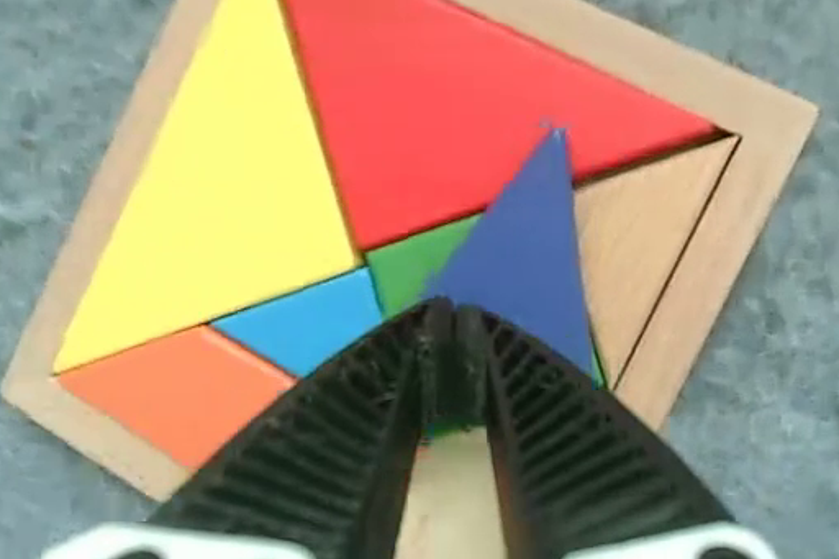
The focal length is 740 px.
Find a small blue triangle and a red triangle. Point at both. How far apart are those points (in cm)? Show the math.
Small blue triangle: pixel (299, 328), depth ~ 13.9 cm
Red triangle: pixel (433, 97), depth ~ 13.8 cm
Gap in the image plane ~ 5.0 cm
Depth gap = 13.9 - 13.8 = 0.1 cm
Total distance = sqrt(gap in the image plane**2 + depth gap**2) = sqrt(5.0**2 + 0.1**2) = 5.0 cm
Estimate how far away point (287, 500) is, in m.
0.082
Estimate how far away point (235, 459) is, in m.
0.086
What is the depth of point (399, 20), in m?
0.140
